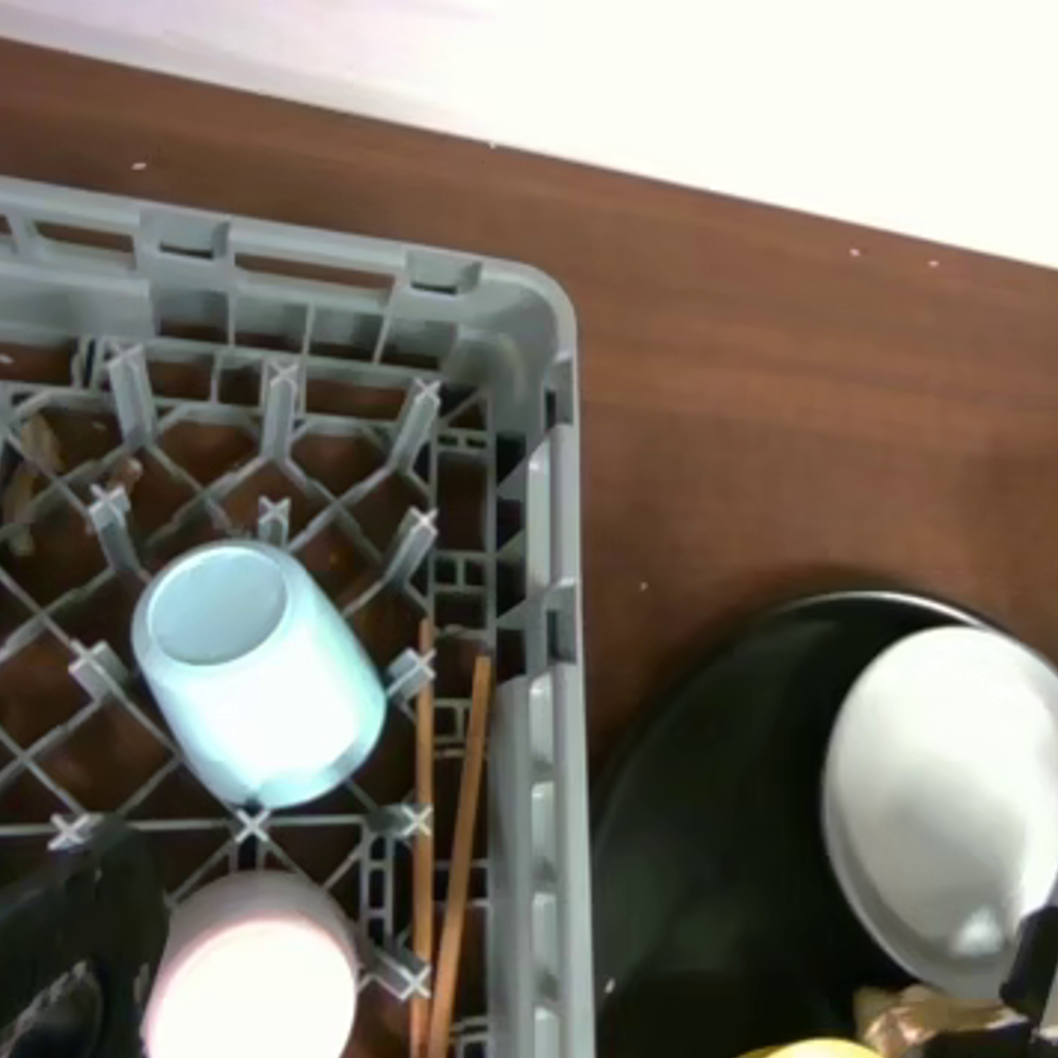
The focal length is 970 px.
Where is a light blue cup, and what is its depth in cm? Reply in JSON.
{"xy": [254, 658], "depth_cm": 30.2}
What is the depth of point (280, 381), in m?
0.380
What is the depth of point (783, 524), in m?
0.536
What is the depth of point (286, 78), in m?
0.490
